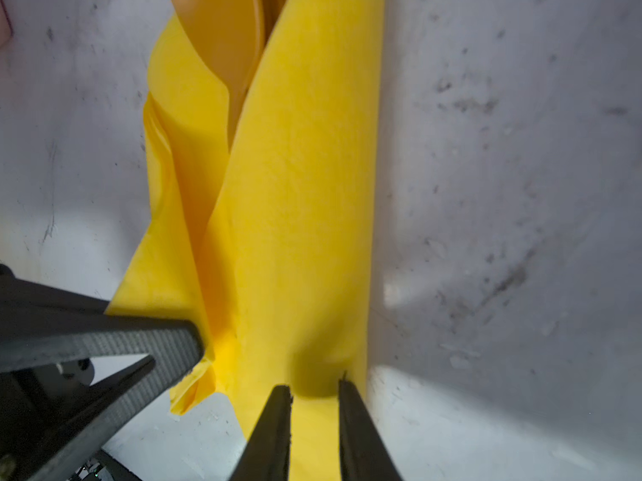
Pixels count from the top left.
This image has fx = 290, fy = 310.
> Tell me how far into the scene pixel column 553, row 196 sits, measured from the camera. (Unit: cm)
6.7 cm
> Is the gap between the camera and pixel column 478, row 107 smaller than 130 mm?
Yes
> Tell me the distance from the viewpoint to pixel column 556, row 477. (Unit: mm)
89 mm
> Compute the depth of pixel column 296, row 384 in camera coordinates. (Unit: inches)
3.9 in
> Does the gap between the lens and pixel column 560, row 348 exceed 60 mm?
Yes
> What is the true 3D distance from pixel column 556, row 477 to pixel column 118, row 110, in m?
0.213 m
